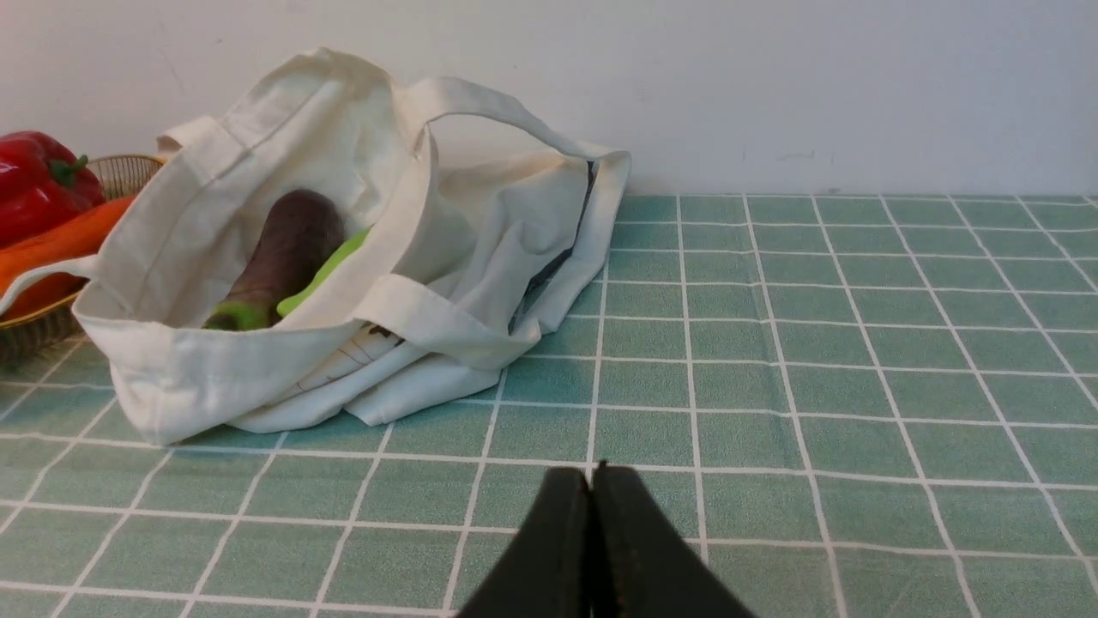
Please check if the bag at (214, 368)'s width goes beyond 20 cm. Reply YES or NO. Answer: YES
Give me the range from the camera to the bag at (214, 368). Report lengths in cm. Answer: ~33.8 cm
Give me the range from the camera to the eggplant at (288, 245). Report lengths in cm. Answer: ~42.4 cm
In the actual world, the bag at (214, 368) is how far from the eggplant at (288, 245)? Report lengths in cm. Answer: ~10.6 cm
